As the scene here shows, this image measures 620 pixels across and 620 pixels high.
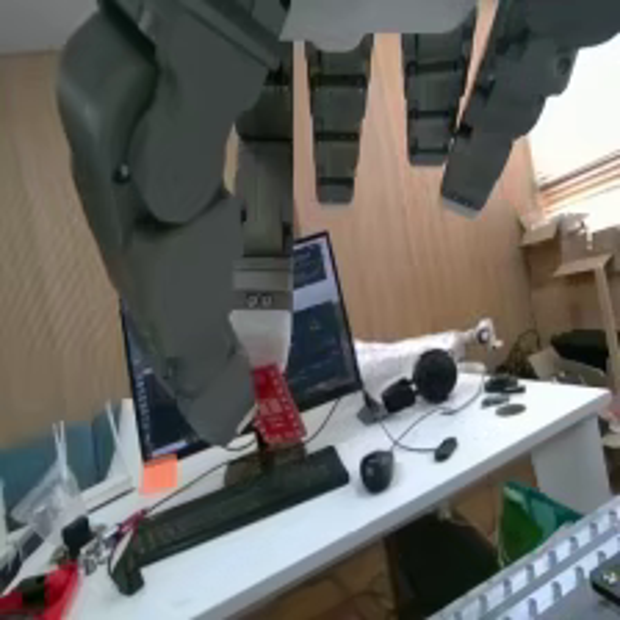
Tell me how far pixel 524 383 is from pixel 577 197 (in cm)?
268.0

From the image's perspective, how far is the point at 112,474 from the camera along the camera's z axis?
165.5 cm

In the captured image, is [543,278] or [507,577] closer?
[507,577]

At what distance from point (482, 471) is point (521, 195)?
3068 mm

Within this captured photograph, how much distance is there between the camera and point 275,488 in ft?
2.50

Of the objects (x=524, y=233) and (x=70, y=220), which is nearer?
(x=70, y=220)

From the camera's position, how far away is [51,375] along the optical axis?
222.9 centimetres

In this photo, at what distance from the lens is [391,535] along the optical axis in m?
1.03

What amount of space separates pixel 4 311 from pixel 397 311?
96.69 inches

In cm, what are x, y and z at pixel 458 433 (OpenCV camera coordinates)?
(29.8, 19.3, 78.1)

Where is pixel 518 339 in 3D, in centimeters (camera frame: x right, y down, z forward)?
(167.0, 18.3, 307.4)

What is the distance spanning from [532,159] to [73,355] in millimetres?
3675

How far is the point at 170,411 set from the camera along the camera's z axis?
898 millimetres

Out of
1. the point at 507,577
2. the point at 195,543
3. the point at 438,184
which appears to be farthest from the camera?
the point at 438,184

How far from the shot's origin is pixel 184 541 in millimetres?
684

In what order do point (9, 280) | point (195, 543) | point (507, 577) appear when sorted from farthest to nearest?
1. point (9, 280)
2. point (195, 543)
3. point (507, 577)

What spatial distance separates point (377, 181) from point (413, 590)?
223.7cm

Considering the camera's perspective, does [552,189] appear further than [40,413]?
Yes

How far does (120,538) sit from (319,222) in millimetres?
2027

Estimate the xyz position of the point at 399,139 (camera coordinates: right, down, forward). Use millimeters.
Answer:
(646, -960, 2843)

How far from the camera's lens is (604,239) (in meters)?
2.69

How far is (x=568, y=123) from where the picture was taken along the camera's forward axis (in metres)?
2.95

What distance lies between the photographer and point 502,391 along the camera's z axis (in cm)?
90.2
